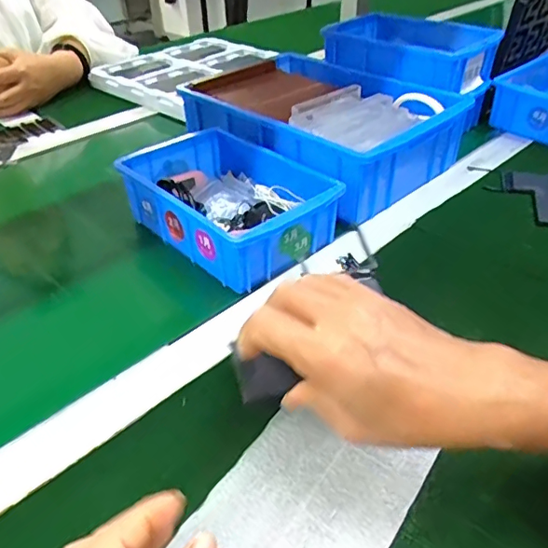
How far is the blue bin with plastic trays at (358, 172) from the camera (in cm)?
62.2
